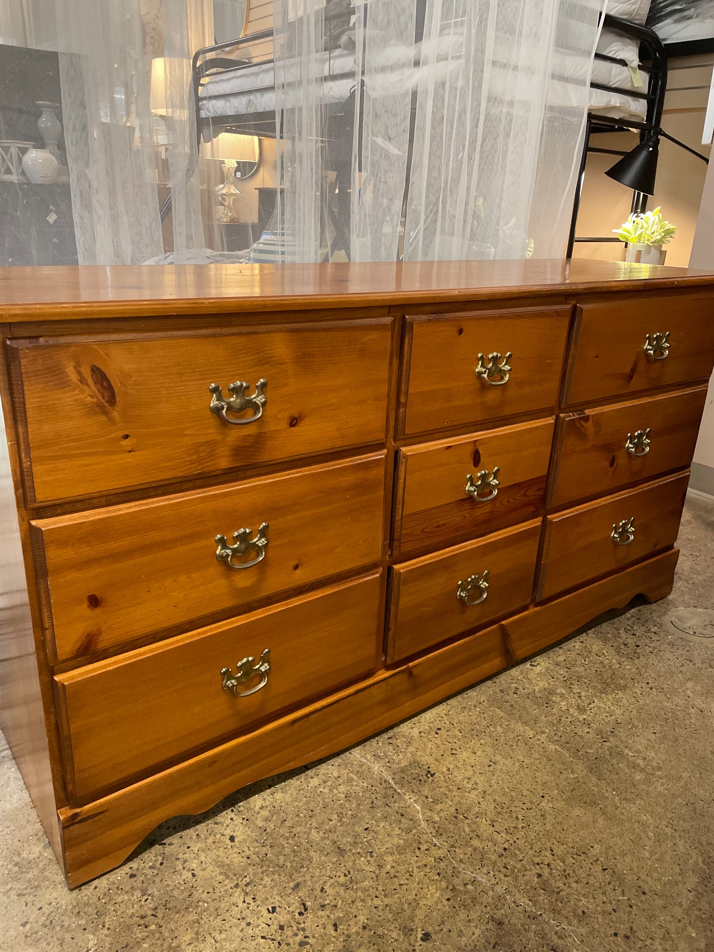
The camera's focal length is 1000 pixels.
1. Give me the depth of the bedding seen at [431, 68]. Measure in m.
3.58
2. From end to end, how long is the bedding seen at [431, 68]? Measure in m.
1.54
